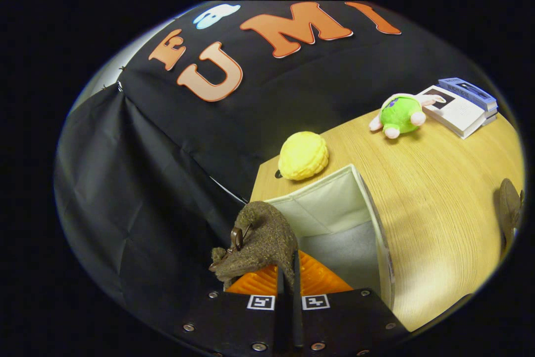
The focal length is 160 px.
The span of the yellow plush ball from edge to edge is 13.3 centimeters.
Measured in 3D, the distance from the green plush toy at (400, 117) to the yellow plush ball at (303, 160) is 28.6 centimeters.
